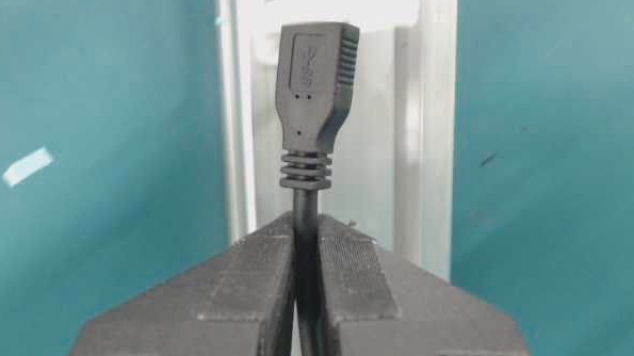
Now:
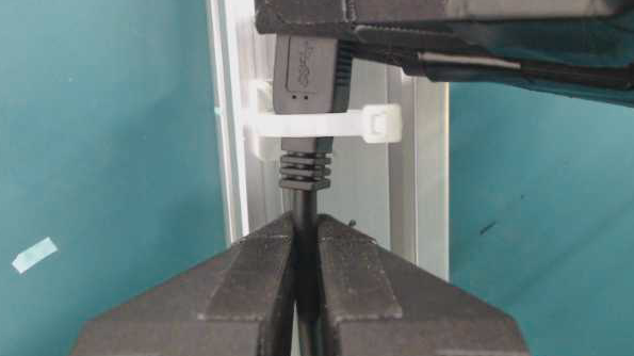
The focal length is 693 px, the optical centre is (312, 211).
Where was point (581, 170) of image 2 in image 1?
[581, 103]
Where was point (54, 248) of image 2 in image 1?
[49, 159]
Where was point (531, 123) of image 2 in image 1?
[533, 52]
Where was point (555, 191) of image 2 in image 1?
[556, 124]
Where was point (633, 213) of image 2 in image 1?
[631, 150]
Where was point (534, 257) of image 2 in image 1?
[533, 191]
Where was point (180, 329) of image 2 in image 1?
on the gripper
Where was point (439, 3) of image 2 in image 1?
out of view
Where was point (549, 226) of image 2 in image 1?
[549, 160]
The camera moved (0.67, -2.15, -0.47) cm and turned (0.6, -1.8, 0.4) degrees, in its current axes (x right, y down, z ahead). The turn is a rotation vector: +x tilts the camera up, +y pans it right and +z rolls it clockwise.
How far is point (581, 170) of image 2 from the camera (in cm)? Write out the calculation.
In image 1: (581, 103)
Lens distortion: small
Without the rotation = (581, 103) rotated by (-0.6, 1.8, -0.4) degrees = (605, 107)
Parallax in y = 107 − 170 = -63 px
Pixels from centre = 107 − 211 = -104 px
Depth = (focal length × move down − pixels from centre × move ahead) ÷ parallax = (693 × (-2.15) − (-104) × (-0.47)) ÷ (-63) = (-1489.95 − 48.88) ÷ (-63) = -1538.83 ÷ (-63) = 24.4 cm
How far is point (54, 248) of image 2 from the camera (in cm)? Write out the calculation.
In image 1: (49, 159)
Lens distortion: small
Without the rotation = (49, 159) rotated by (-0.6, 1.8, -0.4) degrees = (73, 169)
Parallax in y = 169 − 248 = -79 px
Pixels from centre = 169 − 211 = -42 px
Depth = (focal length × move down − pixels from centre × move ahead) ÷ parallax = (693 × (-2.15) − (-42) × (-0.47)) ÷ (-79) = (-1489.95 − 19.74) ÷ (-79) = -1509.69 ÷ (-79) = 19.1 cm
